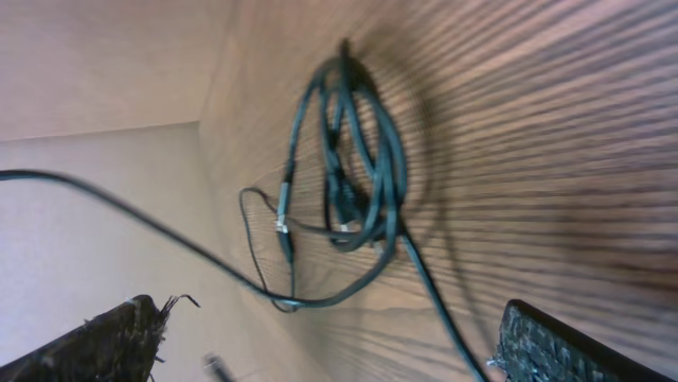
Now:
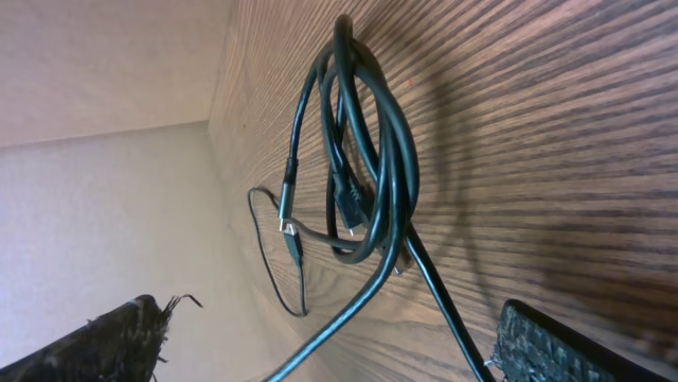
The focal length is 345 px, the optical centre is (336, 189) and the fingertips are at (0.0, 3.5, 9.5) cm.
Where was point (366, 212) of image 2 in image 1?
[360, 209]
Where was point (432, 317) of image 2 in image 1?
[416, 303]
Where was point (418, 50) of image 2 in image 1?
[407, 70]
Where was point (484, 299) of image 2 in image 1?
[460, 283]
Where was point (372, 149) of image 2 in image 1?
[368, 152]
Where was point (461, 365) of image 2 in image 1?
[441, 343]
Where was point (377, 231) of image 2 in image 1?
[371, 225]
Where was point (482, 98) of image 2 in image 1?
[459, 113]
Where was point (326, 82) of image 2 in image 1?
[326, 93]
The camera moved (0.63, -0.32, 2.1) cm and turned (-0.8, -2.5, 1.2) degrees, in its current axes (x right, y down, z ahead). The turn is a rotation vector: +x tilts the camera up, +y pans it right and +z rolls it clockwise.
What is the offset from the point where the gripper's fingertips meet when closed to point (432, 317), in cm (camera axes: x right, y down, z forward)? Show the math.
Match in image 1: (416, 303)
Lens distortion: small
Corrected for the turn = (416, 303) rotated by (0.8, 2.5, -1.2) degrees = (434, 297)
Shift in y = 297 - 317 = -20 px
Pixels from centre = 297 - 189 = 108 px
Depth = (focal length · move down - pixels from centre · move ahead) / shift = (345 · (-0.32) - 108 · 2.1) / (-20) = (-110.4 - 226.8) / (-20) = -337.2 / (-20) = 16.9 cm
Right of the camera = (x - centre x) · depth / focal length = (432 - 336) · 16.9 / 345 = 4.7 cm
Down from the camera = (y - centre y) · depth / focal length = (317 - 189) · 16.9 / 345 = 6.3 cm
From the fingertips = (right, down, depth) - fingertips = (4.7, 6.3, 16.9) - (0.0, 3.5, 9.5) = (4.7, 2.8, 7.4) cm
Is that point where the fingertips would close? no
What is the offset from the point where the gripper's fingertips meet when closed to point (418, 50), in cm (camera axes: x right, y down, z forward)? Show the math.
Match in image 1: (407, 70)
Lens distortion: small
Corrected for the turn = (407, 70) rotated by (0.8, 2.5, -1.2) degrees = (421, 62)
Shift in y = 62 - 50 = 12 px
Pixels from centre = 62 - 189 = -127 px
Depth = (focal length · move down - pixels from centre · move ahead) / shift = (345 · (-0.32) - (-127) · 2.1) / 12 = (-110.4 - (-266.7)) / 12 = 156.3 / 12 = 13.0 cm
Right of the camera = (x - centre x) · depth / focal length = (418 - 336) · 13.0 / 345 = 3.1 cm
Down from the camera = (y - centre y) · depth / focal length = (50 - 189) · 13.0 / 345 = -5.2 cm
From the fingertips = (right, down, depth) - fingertips = (3.1, -5.2, 13.0) - (0.0, 3.5, 9.5) = (3.1, -8.7, 3.5) cm
Is that point where the fingertips would close? no
